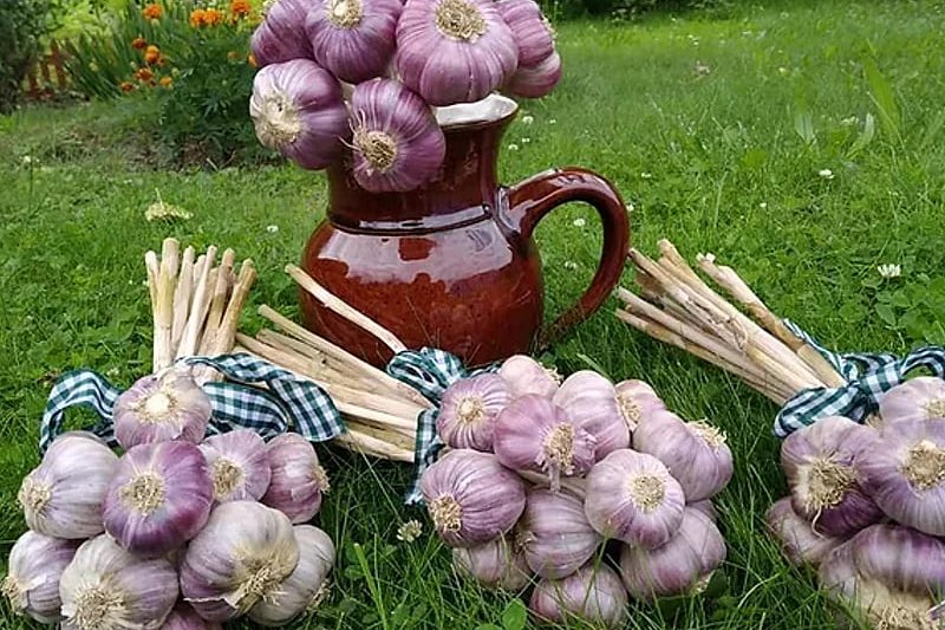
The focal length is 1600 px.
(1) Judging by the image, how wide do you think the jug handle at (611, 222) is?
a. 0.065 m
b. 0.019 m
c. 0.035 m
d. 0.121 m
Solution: a
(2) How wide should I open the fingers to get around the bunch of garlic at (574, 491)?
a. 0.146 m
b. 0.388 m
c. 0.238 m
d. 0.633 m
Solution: a
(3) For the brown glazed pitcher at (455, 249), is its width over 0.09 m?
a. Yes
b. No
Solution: a
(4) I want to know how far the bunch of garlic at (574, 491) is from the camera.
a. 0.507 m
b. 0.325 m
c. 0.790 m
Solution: c
